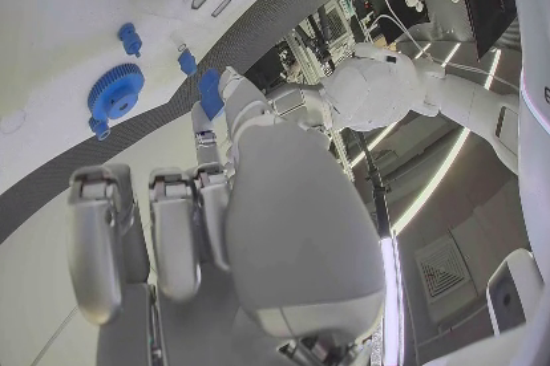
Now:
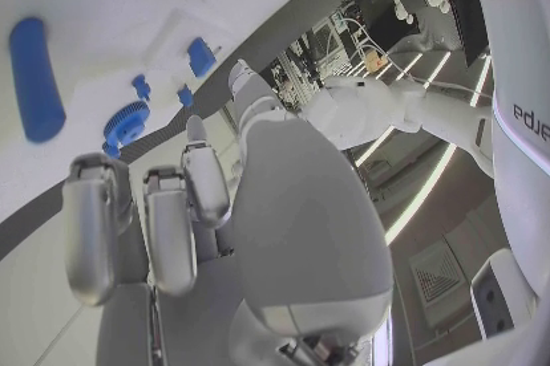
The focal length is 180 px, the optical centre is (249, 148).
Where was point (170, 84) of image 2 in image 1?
[168, 43]
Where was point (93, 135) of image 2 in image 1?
[73, 105]
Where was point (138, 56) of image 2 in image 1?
out of view
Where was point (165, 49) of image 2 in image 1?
out of view
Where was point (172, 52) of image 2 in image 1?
out of view
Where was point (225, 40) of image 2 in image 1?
out of view
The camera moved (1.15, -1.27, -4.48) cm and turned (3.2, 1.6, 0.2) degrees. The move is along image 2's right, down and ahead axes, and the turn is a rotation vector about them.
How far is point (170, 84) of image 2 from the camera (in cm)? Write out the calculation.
In image 1: (168, 43)
Lens distortion: too large to triangulate
Depth ≈ 21.2 cm
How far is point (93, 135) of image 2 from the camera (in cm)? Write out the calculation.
In image 1: (73, 105)
Lens distortion: too large to triangulate
Depth ≈ 15.3 cm
